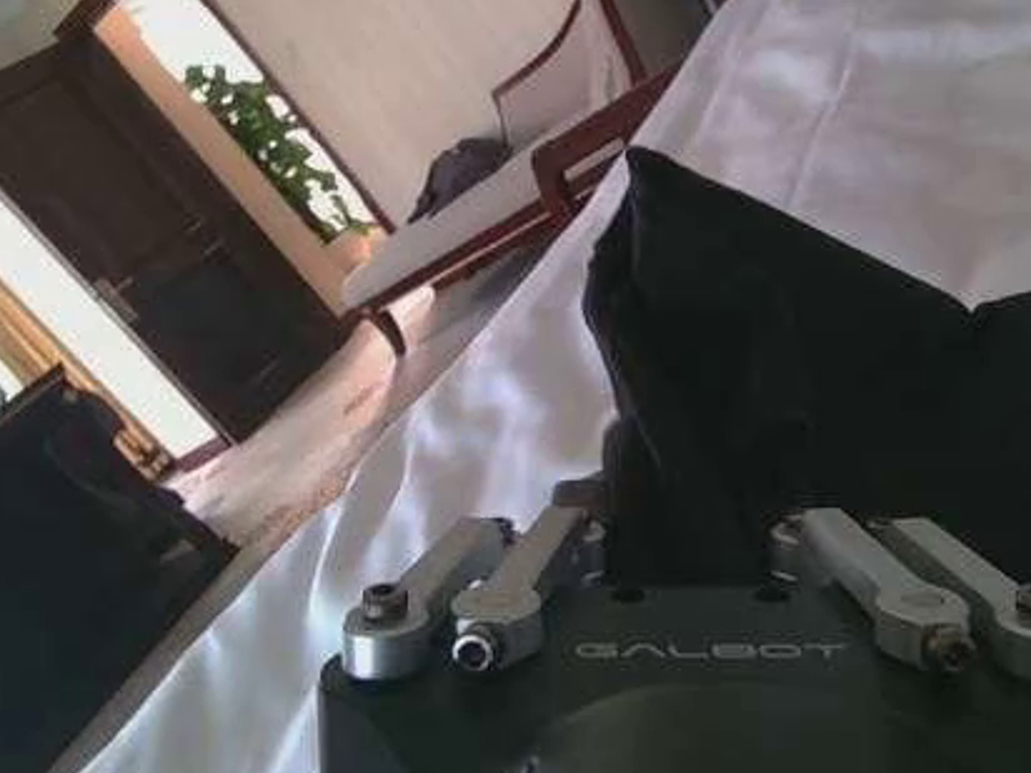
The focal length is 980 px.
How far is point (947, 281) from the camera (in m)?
0.407
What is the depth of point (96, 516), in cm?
298.9
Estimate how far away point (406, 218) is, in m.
4.643
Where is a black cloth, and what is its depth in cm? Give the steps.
Pixel: (471, 158)
Opposite edges: (419, 197), (499, 141)
Span in pixels = sqrt((499 - 419)^2 + (197 - 141)^2) = 98 px
Real span: about 41.9 cm
Distance = focal length * real span / span in pixels = 980 * 41.9 / 98 = 419.0 cm
